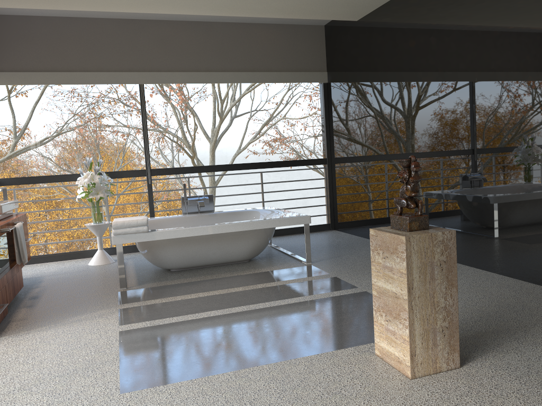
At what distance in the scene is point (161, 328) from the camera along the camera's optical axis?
3.19 metres

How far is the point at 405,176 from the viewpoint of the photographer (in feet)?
7.76

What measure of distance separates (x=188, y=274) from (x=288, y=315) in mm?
1753

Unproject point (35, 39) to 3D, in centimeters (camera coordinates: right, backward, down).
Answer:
(-283, -564, -191)

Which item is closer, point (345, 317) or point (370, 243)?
point (370, 243)

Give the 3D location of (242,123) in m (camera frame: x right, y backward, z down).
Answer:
(-0.51, -8.37, -1.34)

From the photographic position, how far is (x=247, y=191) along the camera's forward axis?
8286 mm

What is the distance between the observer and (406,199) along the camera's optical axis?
2.38 meters

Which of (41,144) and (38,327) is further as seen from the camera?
(41,144)

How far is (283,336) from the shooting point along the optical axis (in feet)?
9.55

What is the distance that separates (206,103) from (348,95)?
2874mm

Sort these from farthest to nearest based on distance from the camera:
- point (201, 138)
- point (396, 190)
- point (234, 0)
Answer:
point (201, 138) > point (396, 190) > point (234, 0)

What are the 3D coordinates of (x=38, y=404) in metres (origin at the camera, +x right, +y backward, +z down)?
(-1.11, -2.24, 0.98)

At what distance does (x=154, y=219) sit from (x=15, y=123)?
13.5 m

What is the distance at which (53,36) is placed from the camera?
5.70m

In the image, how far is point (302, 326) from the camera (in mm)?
3065

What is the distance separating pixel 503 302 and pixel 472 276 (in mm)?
711

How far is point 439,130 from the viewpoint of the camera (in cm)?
460

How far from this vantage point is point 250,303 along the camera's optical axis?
363 cm

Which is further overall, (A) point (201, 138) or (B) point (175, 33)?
(A) point (201, 138)

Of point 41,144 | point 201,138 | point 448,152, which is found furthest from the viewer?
point 41,144

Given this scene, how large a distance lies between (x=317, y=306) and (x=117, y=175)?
3.64 metres

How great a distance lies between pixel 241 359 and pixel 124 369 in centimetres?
64
